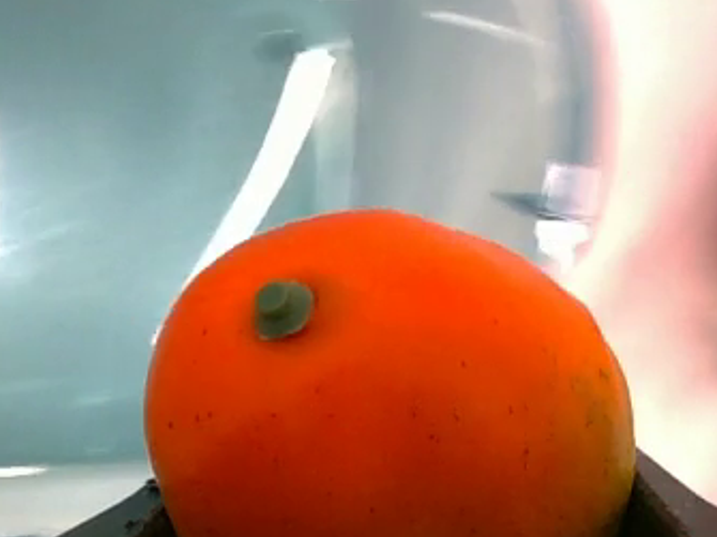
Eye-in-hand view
Going by depth from the camera, is the surface at (489, 88) the nearer one relative to the surface at (645, 428)? Write 1 for yes and 0 for no.
1
How far is the surface at (645, 428) to the surface at (230, 146)? (in cm) Tell me briefly.
It comes to 27.2 cm.
Is the surface at (388, 392) in excess of 20 cm from the lens? Write 1 for yes and 0 for no.
0
the depth at the surface at (230, 146)? (in cm) Tell me briefly.
Looks like 27.5 cm.
Work out how far the surface at (93, 7) is from the camera's viewpoint. (in cm) Tell me briefly.
Roughly 24.4 cm from the viewpoint.
Find the depth of the surface at (345, 60). (in cm) Tell me briefly.
Estimated at 27.7 cm.
Estimate the distance between the camera and the surface at (572, 454). (in cm) Tell me briefly.
That's 9.4 cm.
